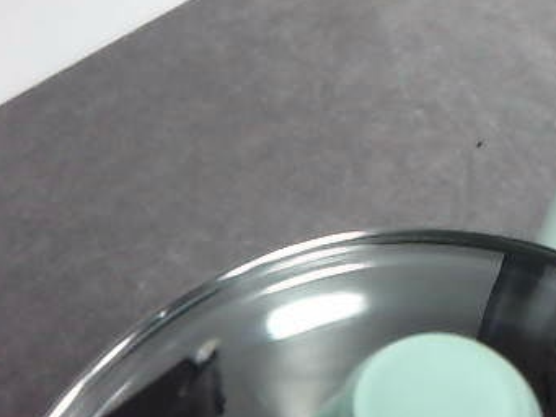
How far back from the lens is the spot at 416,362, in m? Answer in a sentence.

The spot at 416,362 lies at roughly 0.120 m from the camera.

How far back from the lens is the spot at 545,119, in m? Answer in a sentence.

The spot at 545,119 lies at roughly 0.456 m from the camera.

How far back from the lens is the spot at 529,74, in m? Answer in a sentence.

The spot at 529,74 lies at roughly 0.496 m from the camera.

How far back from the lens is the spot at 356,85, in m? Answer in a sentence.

The spot at 356,85 lies at roughly 0.503 m from the camera.

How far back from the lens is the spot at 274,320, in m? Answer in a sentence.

The spot at 274,320 lies at roughly 0.195 m from the camera.

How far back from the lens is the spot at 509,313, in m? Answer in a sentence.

The spot at 509,313 lies at roughly 0.189 m from the camera.

